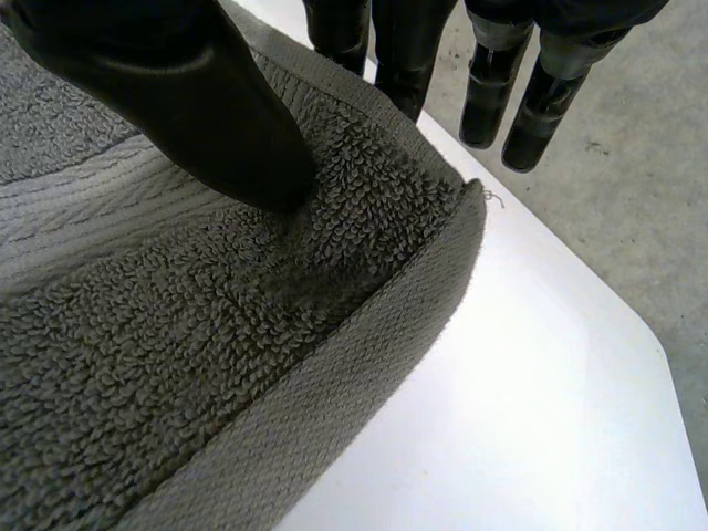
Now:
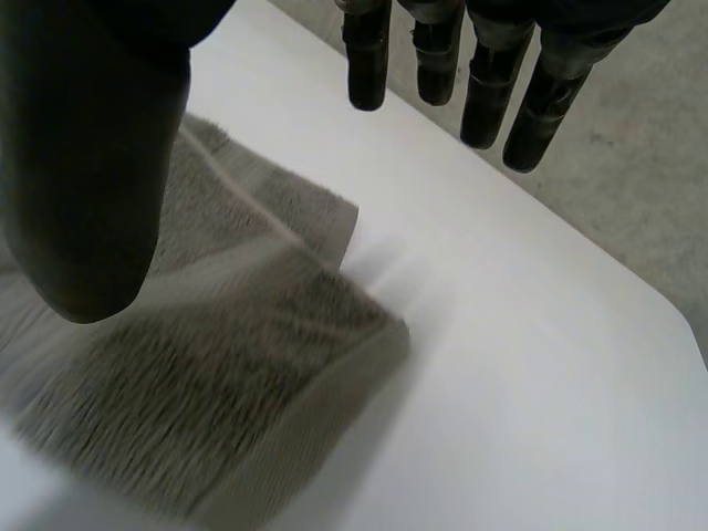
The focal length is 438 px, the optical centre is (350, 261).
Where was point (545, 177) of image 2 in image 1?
[535, 182]
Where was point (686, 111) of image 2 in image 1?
[689, 126]
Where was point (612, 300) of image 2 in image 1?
[589, 320]
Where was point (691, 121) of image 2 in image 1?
[694, 138]
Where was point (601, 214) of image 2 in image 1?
[588, 226]
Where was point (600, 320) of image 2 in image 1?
[575, 341]
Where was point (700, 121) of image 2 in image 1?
[703, 139]
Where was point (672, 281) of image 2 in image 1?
[651, 304]
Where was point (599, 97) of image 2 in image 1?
[600, 102]
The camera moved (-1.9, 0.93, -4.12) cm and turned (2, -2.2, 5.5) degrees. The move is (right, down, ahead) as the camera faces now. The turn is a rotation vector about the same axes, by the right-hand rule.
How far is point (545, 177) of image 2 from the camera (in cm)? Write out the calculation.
Match in image 1: (535, 182)
Lens distortion: small
Without the rotation = (535, 182) rotated by (-2, 2.2, -5.5) degrees = (546, 178)
Shift in x = 546 - 545 = 1 px, too small to triangulate
Depth ≈ 60.4 cm
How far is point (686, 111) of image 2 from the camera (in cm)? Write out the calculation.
Match in image 1: (689, 126)
Lens distortion: small
Without the rotation = (689, 126) rotated by (-2, 2.2, -5.5) degrees = (698, 106)
Shift in x = 698 - 686 = 12 px
Pixels from centre = 698 - 350 = 348 px
Depth = (focal length · move right - pixels from centre · move ahead) / shift = (438 · (-1.9) - 348 · (-4.12)) / 12 = (-832.2 - (-1433.76)) / 12 = 601.56 / 12 = 50.1 cm
